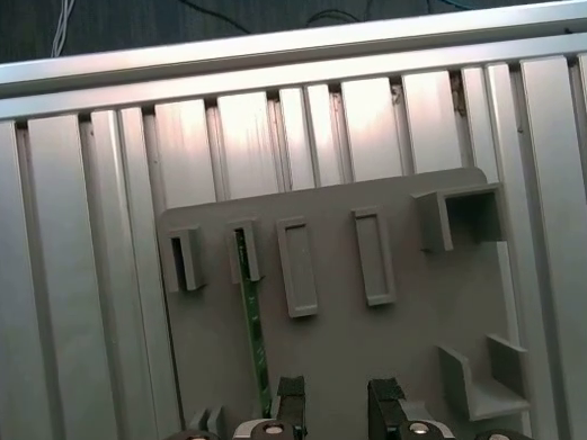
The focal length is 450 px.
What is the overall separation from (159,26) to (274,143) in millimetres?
998

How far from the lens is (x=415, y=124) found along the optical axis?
0.285 metres

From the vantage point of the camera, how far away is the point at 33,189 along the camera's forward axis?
0.946 ft

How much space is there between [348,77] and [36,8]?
3.852ft

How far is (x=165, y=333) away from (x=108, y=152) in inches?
4.69

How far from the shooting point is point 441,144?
284 mm

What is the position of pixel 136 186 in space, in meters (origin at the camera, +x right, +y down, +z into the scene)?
(-0.098, -0.021, 0.284)

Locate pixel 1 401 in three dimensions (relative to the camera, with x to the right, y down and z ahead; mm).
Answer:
(-180, 112, 277)

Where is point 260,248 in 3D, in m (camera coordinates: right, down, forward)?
(-0.020, 0.017, 0.272)

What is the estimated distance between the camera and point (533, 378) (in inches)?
10.94

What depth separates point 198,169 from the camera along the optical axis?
28.4cm

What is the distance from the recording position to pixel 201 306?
27.4cm

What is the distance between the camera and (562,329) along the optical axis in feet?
0.915

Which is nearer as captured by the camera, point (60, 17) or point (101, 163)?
point (101, 163)

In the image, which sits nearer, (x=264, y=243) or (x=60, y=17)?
(x=264, y=243)

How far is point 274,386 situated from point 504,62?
0.831 ft

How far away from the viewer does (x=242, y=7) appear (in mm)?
1128

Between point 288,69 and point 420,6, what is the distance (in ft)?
3.339

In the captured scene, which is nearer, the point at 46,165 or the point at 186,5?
the point at 46,165

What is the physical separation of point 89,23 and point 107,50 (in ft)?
0.274

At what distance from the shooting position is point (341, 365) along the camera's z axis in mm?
271
